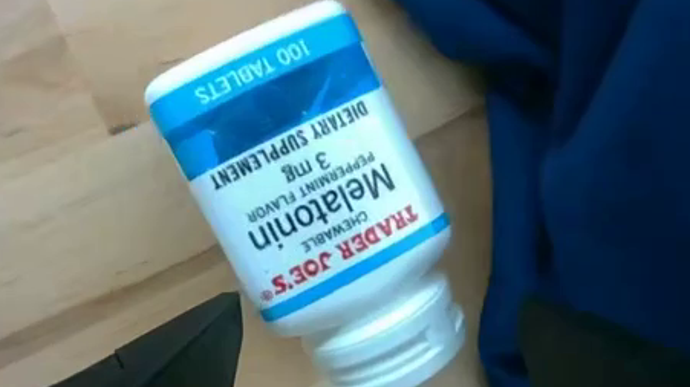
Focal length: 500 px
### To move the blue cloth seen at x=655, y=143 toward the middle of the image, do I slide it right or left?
Left

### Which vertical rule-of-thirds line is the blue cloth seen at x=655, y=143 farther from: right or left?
Left

